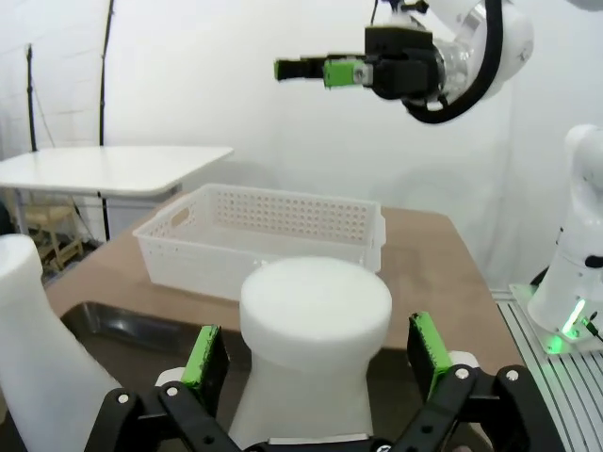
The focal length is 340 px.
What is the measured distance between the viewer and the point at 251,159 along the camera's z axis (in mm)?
1423

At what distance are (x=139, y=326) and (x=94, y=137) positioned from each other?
5.713 ft

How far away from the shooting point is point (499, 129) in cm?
123.3

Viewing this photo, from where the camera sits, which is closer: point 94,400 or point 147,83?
point 94,400

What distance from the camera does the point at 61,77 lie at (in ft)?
4.972

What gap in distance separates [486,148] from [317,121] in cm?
73.1

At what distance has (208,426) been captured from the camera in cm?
7.8

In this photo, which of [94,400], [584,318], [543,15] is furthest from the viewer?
[543,15]

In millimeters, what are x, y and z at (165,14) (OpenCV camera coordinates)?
(-603, -959, 1221)

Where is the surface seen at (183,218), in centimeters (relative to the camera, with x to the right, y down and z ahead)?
(-17.3, -1.7, 48.3)

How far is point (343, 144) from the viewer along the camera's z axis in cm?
134.9

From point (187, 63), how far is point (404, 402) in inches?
57.85

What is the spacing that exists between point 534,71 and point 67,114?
2.406 m

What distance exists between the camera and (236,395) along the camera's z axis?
26.5 cm

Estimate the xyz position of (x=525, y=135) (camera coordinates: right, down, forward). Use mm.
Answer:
(971, -414, 1221)

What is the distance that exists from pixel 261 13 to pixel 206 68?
0.325 meters

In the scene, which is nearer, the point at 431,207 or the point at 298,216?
the point at 298,216

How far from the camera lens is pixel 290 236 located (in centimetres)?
55.5

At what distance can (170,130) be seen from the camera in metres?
1.434

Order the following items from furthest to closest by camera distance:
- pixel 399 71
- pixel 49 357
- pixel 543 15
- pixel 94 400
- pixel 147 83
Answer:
pixel 147 83 > pixel 543 15 > pixel 399 71 > pixel 94 400 > pixel 49 357

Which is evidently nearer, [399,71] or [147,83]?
[399,71]

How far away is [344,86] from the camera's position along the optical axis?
0.268m

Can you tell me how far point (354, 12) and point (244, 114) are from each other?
60.7cm
